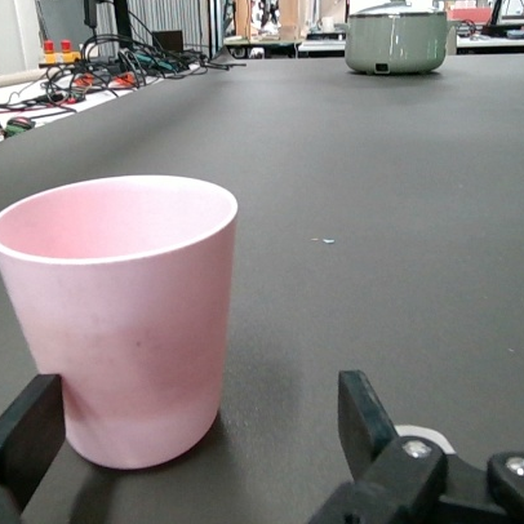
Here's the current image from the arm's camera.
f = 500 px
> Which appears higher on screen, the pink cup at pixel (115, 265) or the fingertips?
The pink cup at pixel (115, 265)
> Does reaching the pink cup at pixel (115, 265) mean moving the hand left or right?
Left
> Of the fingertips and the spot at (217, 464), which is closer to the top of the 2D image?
The fingertips
